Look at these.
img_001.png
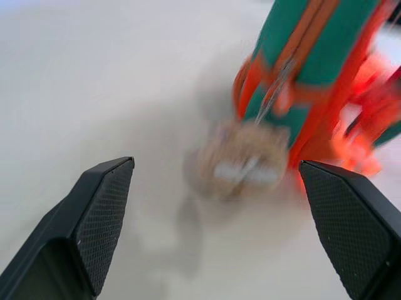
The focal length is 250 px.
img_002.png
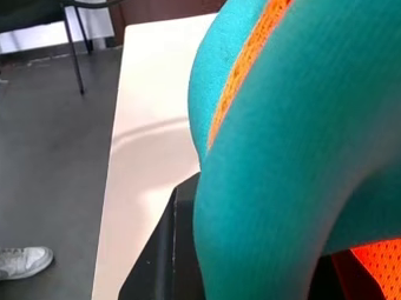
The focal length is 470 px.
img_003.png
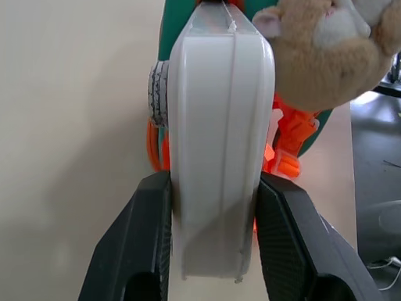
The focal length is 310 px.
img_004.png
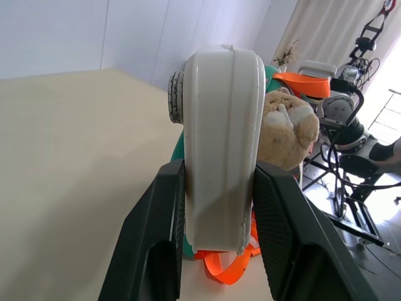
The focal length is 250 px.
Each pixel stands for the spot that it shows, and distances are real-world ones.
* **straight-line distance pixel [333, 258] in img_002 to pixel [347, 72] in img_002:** 0.028 m
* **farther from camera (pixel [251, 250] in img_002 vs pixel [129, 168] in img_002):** pixel [129, 168] in img_002
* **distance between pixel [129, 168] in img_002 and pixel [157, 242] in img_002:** 0.367 m
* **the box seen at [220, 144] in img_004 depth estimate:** 0.083 m
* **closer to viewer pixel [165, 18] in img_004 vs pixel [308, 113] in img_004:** pixel [308, 113] in img_004
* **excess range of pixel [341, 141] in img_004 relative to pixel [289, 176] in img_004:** 0.360 m
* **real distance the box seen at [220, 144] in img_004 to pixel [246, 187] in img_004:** 0.018 m
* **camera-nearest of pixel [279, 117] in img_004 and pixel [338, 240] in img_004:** pixel [338, 240] in img_004
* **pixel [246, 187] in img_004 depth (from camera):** 0.087 m
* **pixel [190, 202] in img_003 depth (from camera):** 0.086 m
